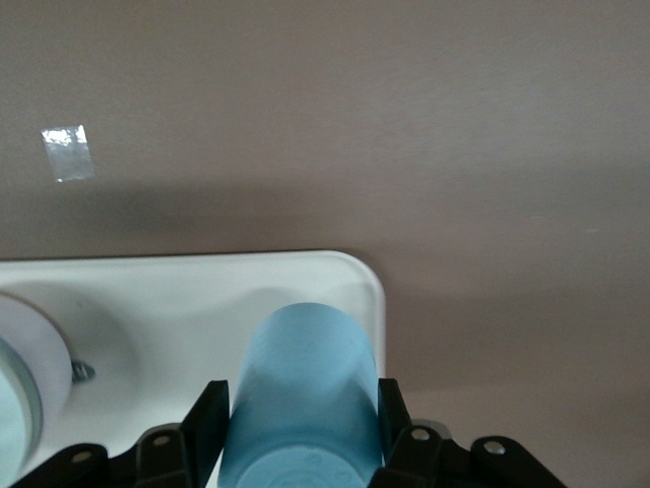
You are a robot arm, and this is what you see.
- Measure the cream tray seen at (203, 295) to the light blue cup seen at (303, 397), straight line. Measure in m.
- 0.135 m
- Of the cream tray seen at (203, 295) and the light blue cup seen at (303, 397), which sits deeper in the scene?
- the cream tray
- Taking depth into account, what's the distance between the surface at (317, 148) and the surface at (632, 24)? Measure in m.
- 0.197 m
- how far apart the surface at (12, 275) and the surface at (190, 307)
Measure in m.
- 0.107 m
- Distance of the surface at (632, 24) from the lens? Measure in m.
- 0.229 m
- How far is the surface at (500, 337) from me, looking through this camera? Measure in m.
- 0.266 m
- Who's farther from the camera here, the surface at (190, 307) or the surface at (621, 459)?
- the surface at (621, 459)
